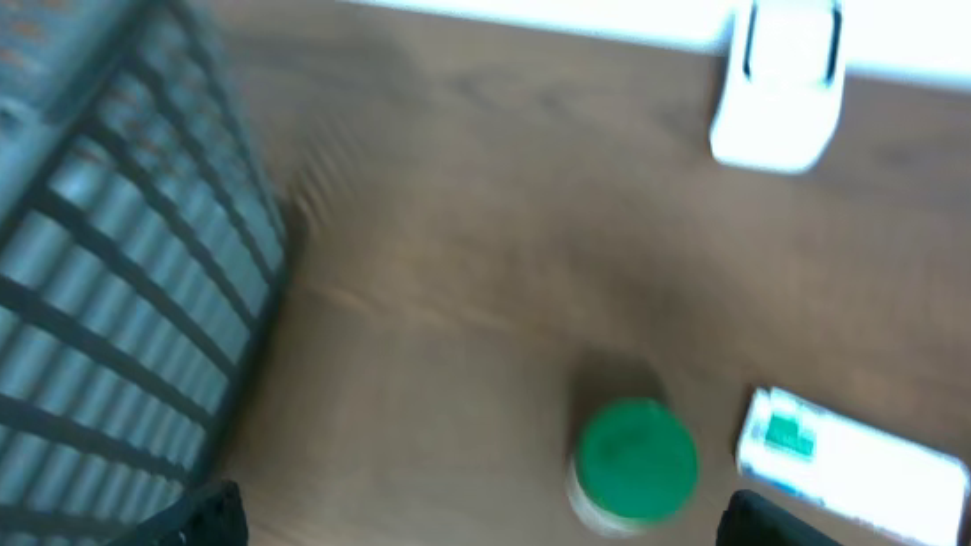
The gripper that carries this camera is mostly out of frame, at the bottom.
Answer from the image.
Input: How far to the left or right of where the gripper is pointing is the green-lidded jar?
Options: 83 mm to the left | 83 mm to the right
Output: 83 mm to the right
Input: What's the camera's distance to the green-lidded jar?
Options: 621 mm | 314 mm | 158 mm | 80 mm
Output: 314 mm
